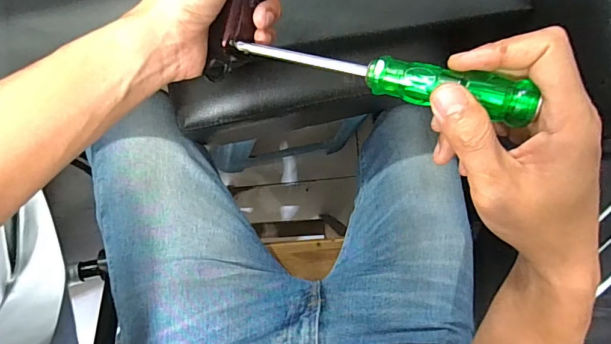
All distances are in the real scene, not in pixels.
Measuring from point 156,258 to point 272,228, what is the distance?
0.502 metres

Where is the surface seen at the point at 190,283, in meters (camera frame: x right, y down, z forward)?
(-0.128, 0.124, 0.478)

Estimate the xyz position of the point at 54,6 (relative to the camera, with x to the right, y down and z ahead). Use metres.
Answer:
(-0.270, -0.178, 0.462)

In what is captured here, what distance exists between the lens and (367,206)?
0.601 m

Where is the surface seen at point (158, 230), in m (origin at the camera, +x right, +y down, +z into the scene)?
(-0.167, 0.066, 0.486)

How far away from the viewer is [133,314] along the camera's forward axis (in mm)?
481

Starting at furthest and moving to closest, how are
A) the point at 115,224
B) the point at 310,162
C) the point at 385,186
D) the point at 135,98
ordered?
1. the point at 310,162
2. the point at 385,186
3. the point at 115,224
4. the point at 135,98

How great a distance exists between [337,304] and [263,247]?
12.2 centimetres

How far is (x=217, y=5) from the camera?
0.281 m

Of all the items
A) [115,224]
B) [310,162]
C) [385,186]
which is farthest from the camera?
[310,162]

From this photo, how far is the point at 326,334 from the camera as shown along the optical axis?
46.0 cm

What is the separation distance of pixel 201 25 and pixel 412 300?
38.8cm

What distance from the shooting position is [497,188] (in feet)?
0.757

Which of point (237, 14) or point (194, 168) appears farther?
point (194, 168)

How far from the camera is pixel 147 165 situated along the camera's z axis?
0.510 metres

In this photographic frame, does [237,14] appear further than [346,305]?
No

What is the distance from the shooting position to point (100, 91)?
0.270m

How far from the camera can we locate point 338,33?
460 mm

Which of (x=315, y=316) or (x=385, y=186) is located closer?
(x=315, y=316)

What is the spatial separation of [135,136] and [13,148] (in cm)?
28.4

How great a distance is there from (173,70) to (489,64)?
0.663 ft

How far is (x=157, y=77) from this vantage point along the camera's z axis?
293 mm

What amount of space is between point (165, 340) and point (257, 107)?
27.9 centimetres
